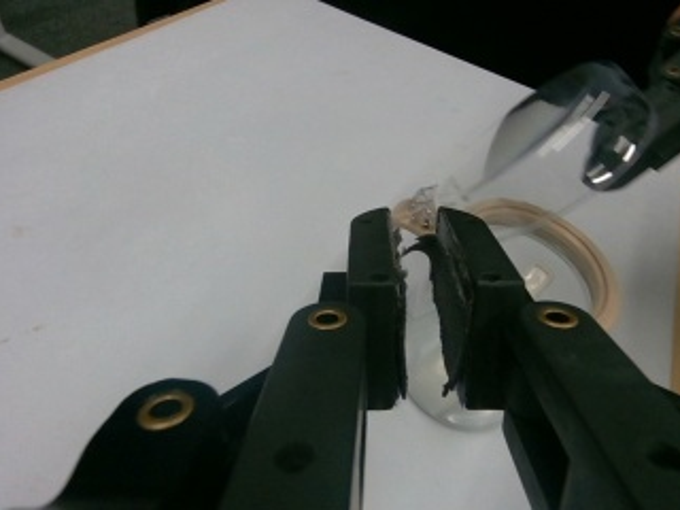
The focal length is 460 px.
Input: Looking at this photo, what's the depth of the surface at (400, 143), in inches? Round it. Don't use digits.
Output: Sixteen inches
Input: I'd like to know which is nearer the camera: the surface at (540, 468) or the surface at (468, 81).
Output: The surface at (540, 468)
Input: Give the depth of the surface at (277, 304) relative to the camera. Use inches. Round it. Don't use digits.
Output: Eleven inches
Input: Looking at this photo, is the surface at (222, 381) farther from the camera than the surface at (621, 247)? Answer yes or no.
Output: No
Input: I'm wondering how far the surface at (277, 304) is from the surface at (468, 81). Use inches. Round it. Don't use digits.
Output: Fourteen inches
